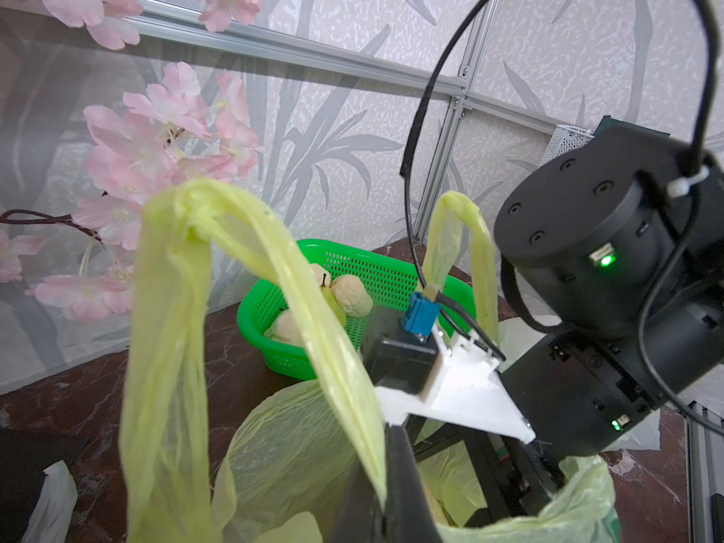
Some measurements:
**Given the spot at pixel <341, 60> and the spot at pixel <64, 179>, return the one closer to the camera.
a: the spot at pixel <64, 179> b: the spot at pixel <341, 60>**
a

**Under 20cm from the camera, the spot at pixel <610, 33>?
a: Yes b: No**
b

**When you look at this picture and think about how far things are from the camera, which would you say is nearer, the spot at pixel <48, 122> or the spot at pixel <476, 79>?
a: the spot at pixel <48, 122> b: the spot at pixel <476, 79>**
a

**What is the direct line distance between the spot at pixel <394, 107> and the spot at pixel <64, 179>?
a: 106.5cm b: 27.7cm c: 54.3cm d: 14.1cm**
c

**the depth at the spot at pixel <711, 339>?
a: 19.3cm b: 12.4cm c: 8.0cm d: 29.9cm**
b

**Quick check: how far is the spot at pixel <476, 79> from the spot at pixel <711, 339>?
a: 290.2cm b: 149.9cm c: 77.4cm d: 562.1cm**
c

